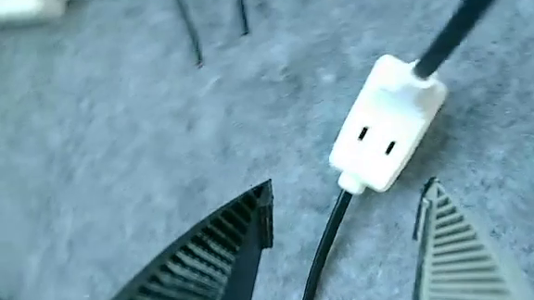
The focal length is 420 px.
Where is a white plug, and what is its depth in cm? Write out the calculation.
Position in the image: (392, 113)
Opposite edges: (350, 111), (417, 146)
Size in pixels = sqrt((417 - 350)^2 + (146 - 111)^2) = 76 px
Real size ≈ 2.9 cm
Depth = focal length * real size / size in pixels = 420 * 2.9 / 76 = 16.0 cm
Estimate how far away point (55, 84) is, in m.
0.22
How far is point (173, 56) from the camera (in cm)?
19.9
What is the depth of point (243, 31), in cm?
18.8
